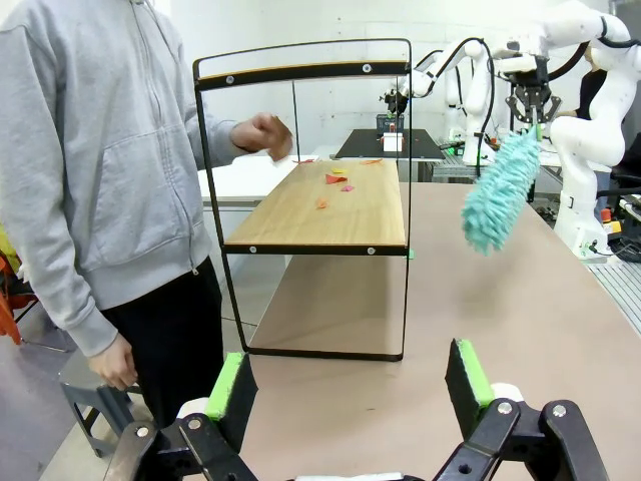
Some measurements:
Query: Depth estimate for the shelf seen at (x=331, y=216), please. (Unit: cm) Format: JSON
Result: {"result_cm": 43.9}
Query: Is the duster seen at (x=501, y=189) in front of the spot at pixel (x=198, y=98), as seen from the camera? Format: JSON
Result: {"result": false}
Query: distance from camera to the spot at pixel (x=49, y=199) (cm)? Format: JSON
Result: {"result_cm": 37.6}
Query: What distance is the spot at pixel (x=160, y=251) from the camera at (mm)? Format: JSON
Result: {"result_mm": 560}
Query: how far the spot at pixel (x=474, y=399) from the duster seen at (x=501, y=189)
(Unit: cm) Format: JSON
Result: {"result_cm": 42.5}
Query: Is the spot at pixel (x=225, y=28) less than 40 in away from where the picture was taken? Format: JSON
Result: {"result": false}
